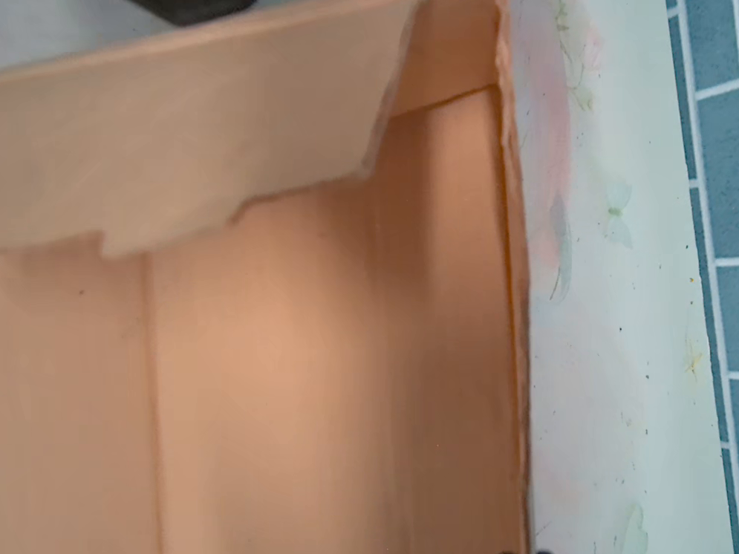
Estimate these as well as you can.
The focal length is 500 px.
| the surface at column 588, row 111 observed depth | 0.279 m |
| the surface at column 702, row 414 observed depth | 0.346 m |
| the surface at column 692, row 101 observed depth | 0.347 m |
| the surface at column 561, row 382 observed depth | 0.253 m |
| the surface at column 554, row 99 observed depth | 0.261 m |
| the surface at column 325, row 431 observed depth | 0.146 m |
